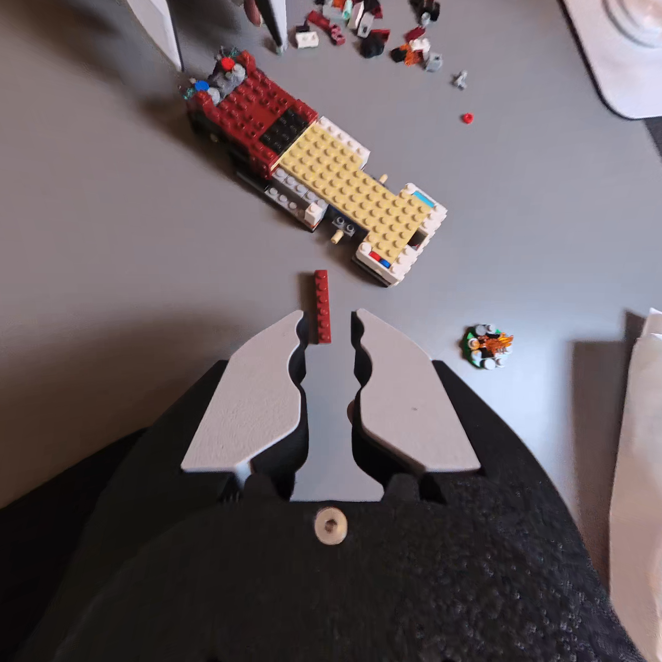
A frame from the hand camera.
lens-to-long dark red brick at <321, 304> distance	17.7 cm
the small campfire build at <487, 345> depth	18.8 cm
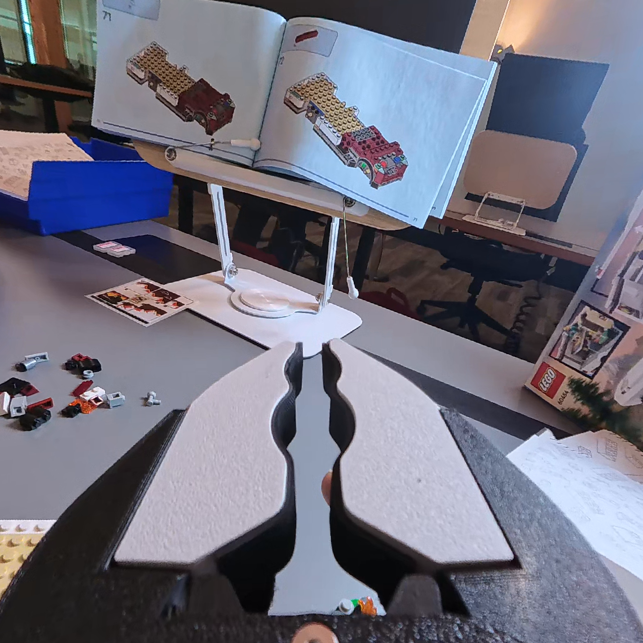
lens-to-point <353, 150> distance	37.1 cm
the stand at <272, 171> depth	40.9 cm
